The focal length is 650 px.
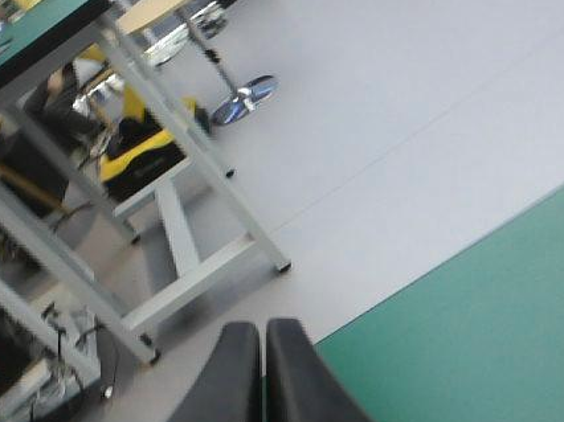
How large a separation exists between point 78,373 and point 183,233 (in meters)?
0.71

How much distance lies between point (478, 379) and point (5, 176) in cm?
337.0

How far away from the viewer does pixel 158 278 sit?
2648 mm

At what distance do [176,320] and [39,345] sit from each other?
504 mm

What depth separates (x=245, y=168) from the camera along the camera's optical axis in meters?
2.95

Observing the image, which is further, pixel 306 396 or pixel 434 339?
pixel 434 339

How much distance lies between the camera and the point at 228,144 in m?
3.26

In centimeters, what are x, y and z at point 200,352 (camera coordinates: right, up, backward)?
(-26.0, -45.2, -208.7)

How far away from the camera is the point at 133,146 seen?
12.253 feet

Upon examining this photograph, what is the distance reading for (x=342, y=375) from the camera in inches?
23.56

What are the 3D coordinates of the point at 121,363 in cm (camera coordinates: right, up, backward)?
(-55.8, -52.9, -226.8)

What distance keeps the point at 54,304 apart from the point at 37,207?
124.2cm

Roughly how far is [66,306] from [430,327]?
7.135 feet

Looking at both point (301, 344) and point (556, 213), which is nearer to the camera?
point (301, 344)

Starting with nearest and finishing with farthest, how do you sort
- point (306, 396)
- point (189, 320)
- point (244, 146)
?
point (306, 396), point (189, 320), point (244, 146)

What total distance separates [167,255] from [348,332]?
7.206 feet

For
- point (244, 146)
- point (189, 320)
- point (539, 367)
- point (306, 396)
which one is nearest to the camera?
point (306, 396)

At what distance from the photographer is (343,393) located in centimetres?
9.2

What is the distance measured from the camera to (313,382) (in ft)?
0.30

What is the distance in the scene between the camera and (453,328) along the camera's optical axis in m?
0.58

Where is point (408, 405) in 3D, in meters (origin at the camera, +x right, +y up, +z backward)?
(0.101, -0.157, -0.539)

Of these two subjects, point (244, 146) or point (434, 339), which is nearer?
point (434, 339)

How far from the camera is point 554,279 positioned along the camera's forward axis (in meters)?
0.57
